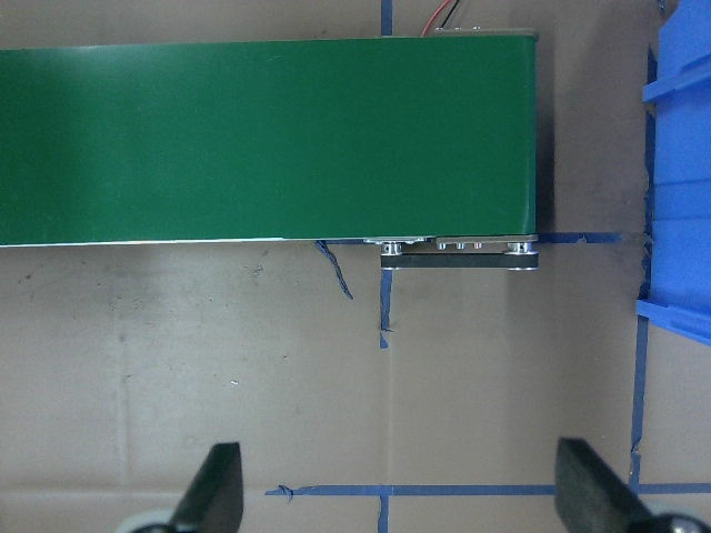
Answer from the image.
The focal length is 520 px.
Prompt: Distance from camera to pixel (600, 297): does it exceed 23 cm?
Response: yes

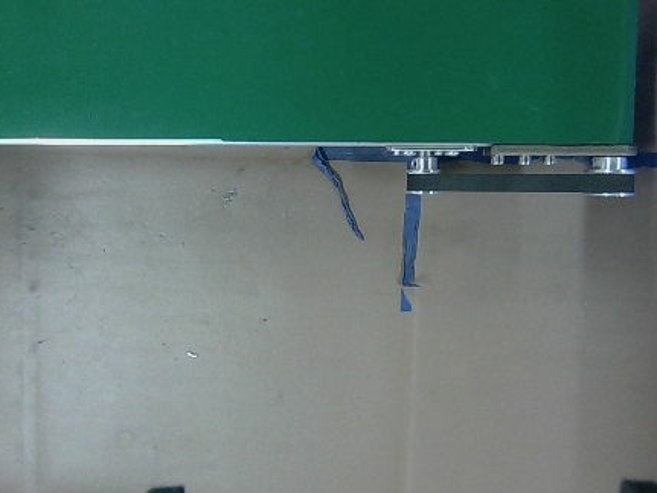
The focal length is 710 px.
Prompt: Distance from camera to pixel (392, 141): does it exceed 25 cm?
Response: yes

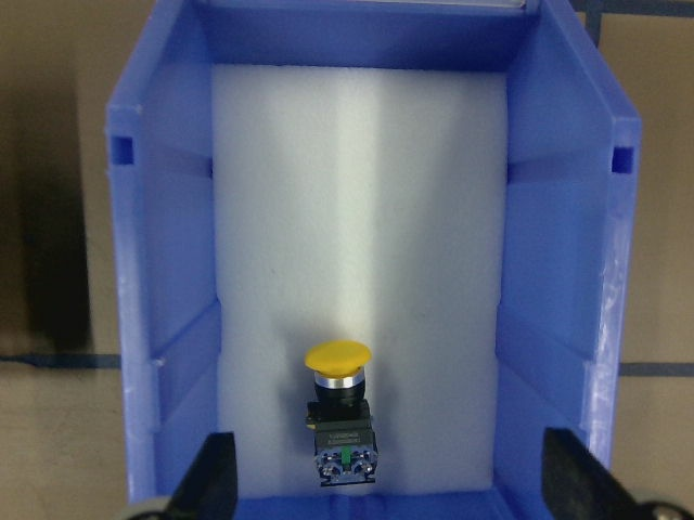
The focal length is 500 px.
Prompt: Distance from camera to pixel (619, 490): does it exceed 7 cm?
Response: yes

